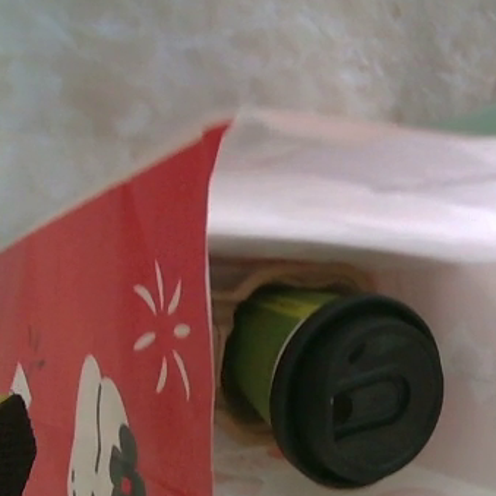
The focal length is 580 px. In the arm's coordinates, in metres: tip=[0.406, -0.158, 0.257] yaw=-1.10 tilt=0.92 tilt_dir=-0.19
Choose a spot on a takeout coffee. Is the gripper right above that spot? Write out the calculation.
Takeout coffee: at (341, 382)
Where the gripper would land: (4, 373)
Offset right in the picture ≈ 0.105 m
Offset up in the picture ≈ -0.001 m
Picture right, in the arm's axes = (cos(yaw), sin(yaw)) = (cos(-1.10), sin(-1.10)) = (0.454, -0.891)
Picture up, in the arm's axes = (-sin(yaw), cos(yaw)) = (0.891, 0.454)
Move = offset right * picture right + offset up * picture up = 0.105 * (0.454, -0.891) + (-0.001) * (0.891, 0.454) = (0.047, -0.094) m
Goal = tip + move = (0.406, -0.158) + (0.047, -0.094) = (0.453, -0.252) m
Length of the move = sqrt(0.047^2 + (-0.094)^2) = 0.105 m
Lined up (within 0.02 m)? 0.105 >= 0.02, so no
